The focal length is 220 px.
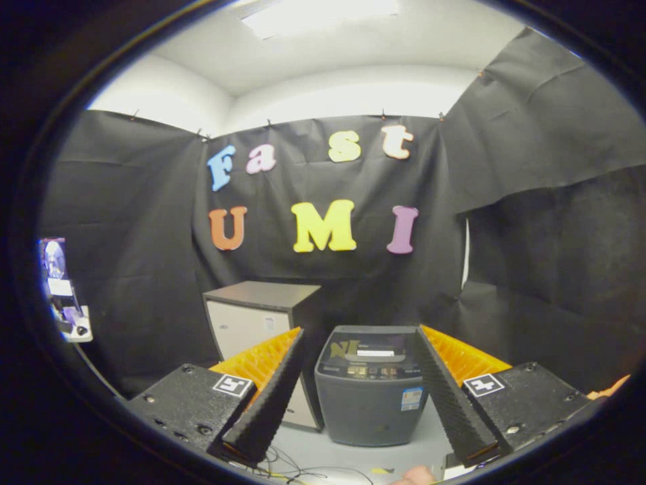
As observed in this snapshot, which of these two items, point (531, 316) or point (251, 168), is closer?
point (531, 316)

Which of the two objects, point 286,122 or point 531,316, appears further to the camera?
point 286,122

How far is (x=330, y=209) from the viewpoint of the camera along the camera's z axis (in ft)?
3.780

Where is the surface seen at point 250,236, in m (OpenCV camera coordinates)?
(-0.448, -0.040, 1.283)

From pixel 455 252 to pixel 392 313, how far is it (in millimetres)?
515

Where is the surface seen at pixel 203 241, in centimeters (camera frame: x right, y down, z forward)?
(-84.0, -1.1, 134.0)

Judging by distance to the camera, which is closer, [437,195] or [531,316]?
[531,316]

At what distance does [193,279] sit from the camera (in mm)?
1337

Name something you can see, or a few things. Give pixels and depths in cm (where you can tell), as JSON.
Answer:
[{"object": "washing machine", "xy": [369, 384]}, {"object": "cabinet", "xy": [251, 316], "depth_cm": 61.2}]

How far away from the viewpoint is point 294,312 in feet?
1.962

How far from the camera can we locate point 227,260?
1.346 meters

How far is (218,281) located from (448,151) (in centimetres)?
171.1

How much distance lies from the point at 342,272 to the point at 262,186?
2.442 feet

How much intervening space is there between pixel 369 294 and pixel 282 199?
773mm

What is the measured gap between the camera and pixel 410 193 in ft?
3.397

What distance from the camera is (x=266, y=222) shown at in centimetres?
124.5

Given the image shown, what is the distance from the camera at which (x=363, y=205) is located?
1094mm

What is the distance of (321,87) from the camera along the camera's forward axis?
3.779ft
